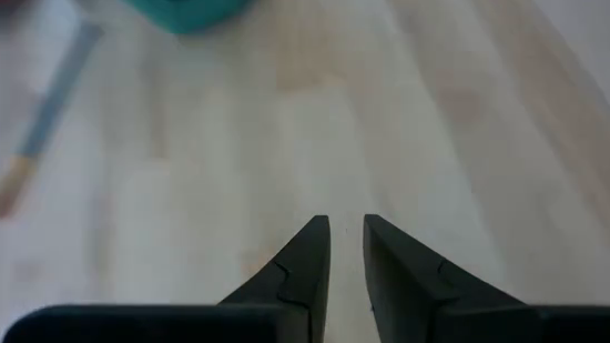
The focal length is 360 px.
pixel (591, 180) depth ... 0.166 m.
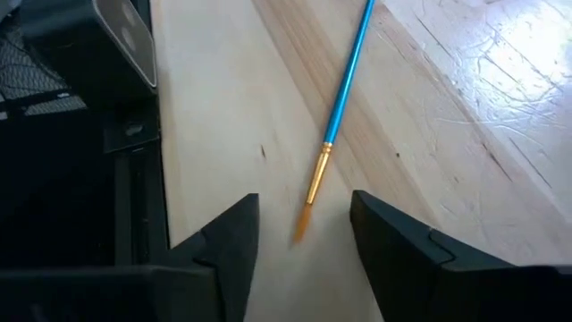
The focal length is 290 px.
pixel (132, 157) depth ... 0.094 m.
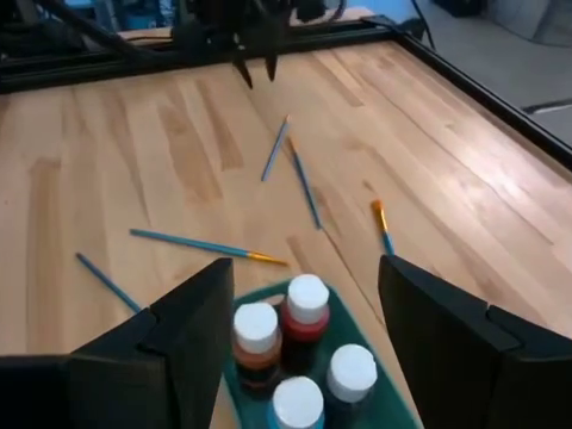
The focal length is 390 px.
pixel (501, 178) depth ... 0.504 m.
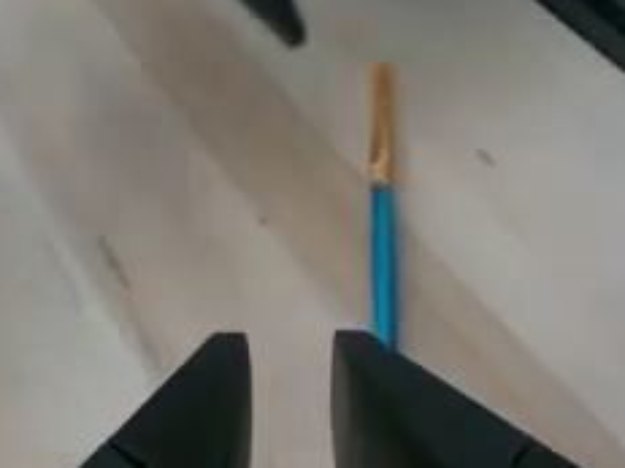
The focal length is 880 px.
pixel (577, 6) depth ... 0.241 m.
